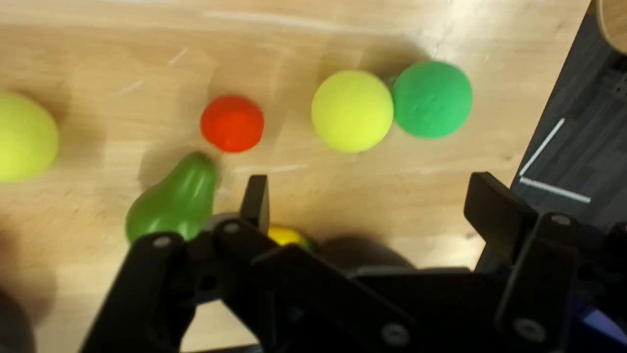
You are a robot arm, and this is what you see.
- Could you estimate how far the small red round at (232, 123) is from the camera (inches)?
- 9.9in.
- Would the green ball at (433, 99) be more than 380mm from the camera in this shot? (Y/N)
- N.
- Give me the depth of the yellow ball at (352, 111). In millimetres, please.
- 256mm.
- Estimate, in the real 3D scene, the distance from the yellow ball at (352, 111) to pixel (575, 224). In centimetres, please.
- 16.3cm.
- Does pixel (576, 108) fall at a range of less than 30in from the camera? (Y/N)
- N.
